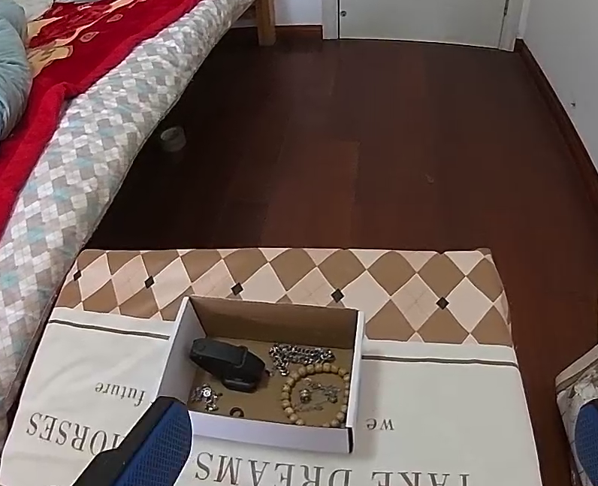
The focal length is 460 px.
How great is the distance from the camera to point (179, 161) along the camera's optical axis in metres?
1.520

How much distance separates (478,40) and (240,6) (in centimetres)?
122.8

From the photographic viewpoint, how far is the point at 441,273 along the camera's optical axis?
54.1cm

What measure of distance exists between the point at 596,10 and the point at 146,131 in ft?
4.525

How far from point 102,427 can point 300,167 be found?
1.095 m

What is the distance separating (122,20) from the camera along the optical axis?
1.270m

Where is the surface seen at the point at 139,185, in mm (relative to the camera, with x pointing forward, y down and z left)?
(1458, -191, 529)

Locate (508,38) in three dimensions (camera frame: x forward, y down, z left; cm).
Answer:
(195.7, -103.1, -98.8)

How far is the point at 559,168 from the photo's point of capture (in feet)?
4.457

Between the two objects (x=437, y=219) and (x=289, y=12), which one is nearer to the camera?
(x=437, y=219)

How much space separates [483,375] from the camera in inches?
17.41

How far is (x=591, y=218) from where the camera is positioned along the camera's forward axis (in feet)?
3.914

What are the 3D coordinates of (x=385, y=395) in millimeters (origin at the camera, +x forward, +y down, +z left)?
(443, 153, -84)

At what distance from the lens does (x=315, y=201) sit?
1.317m

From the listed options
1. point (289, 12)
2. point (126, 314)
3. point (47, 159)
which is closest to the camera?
point (126, 314)

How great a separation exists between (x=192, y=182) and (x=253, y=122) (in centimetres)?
36.2

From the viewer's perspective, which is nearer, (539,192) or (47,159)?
(47,159)

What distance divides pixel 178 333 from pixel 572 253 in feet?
3.595

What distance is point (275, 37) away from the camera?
2144 millimetres

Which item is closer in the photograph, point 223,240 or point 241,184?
point 223,240

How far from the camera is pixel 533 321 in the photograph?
3.232 ft

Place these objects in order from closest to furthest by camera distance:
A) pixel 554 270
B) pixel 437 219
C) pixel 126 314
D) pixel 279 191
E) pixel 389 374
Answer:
1. pixel 389 374
2. pixel 126 314
3. pixel 554 270
4. pixel 437 219
5. pixel 279 191

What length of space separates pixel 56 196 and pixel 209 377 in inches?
17.84
